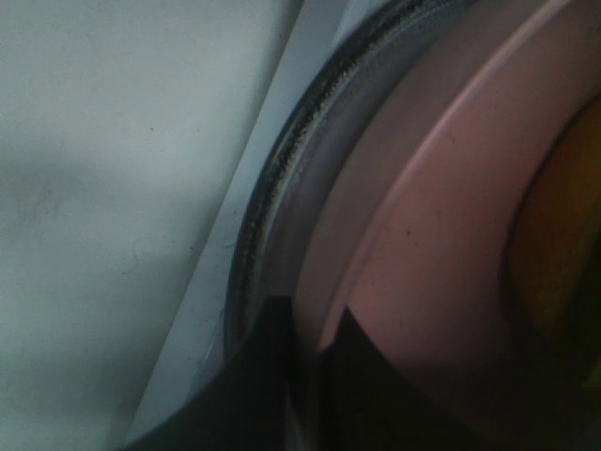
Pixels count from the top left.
**Question:** Let me know the depth of the pink dish at [423, 264]. (in cm) Answer in a sentence.
**Answer:** The estimated depth of the pink dish at [423, 264] from the camera is 13.3 cm.

**Question:** Let me know the depth of the spot at [15, 262]. (in cm) Answer in a sentence.
**Answer:** The estimated depth of the spot at [15, 262] from the camera is 16.3 cm.

**Question:** Let me know the depth of the spot at [96, 118]. (in cm) Answer in a sentence.
**Answer:** The estimated depth of the spot at [96, 118] from the camera is 16.5 cm.

